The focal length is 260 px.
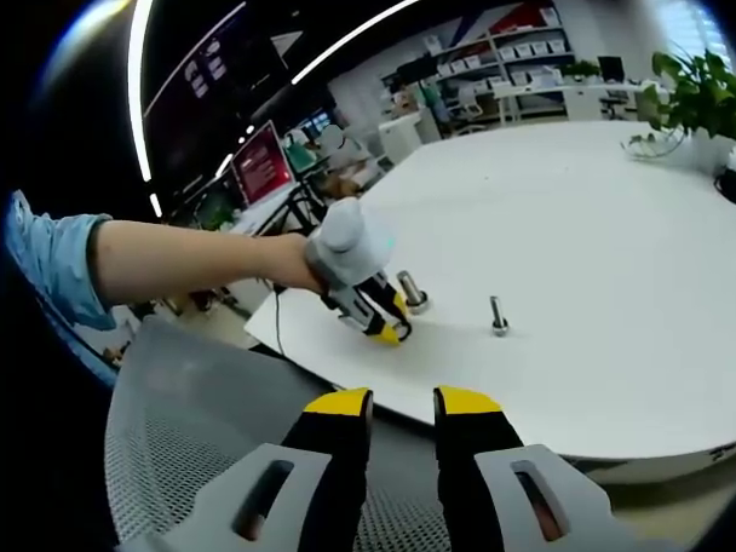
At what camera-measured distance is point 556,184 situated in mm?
426

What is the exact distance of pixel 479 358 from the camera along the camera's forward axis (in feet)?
0.869

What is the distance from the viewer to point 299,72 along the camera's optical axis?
4.076m

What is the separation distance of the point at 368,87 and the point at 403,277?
222.17 inches

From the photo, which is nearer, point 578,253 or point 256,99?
point 578,253

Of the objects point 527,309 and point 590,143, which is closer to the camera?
point 527,309

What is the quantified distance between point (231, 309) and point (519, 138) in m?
3.702

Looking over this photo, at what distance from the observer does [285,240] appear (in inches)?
10.82

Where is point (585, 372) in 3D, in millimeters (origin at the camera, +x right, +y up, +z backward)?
(218, -100, -177)

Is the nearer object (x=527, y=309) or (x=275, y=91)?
(x=527, y=309)

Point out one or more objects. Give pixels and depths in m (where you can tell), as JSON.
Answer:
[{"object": "table", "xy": [569, 240], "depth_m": 0.309}, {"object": "blue sleeve", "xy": [52, 270]}, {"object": "bare forearm", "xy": [193, 260], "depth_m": 0.226}, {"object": "potted plant", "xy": [701, 101]}, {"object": "large stud", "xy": [412, 291], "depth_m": 0.354}, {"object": "slim bolt", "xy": [498, 316], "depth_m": 0.258}]

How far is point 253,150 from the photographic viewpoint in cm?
81.4

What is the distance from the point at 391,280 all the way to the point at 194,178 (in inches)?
233.99

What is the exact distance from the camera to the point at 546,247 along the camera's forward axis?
1.071 feet

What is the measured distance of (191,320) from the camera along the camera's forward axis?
406.8 centimetres

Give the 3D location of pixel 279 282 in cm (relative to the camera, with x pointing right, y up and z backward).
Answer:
(-10.0, -0.7, -27.8)

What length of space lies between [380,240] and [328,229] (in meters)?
0.052

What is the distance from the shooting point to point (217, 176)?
4.412 metres
